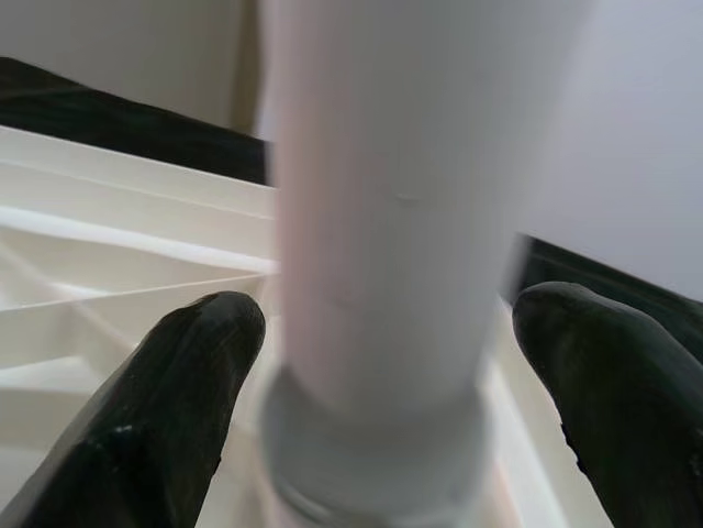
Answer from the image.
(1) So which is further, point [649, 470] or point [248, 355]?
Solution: Point [248, 355].
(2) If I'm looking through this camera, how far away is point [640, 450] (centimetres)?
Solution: 6.2 cm.
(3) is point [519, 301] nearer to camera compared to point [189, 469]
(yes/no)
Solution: No.
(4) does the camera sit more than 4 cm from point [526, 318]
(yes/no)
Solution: Yes.
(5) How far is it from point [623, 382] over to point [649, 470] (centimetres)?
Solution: 1.2 cm.
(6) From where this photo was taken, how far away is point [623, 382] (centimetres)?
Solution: 6.6 cm.
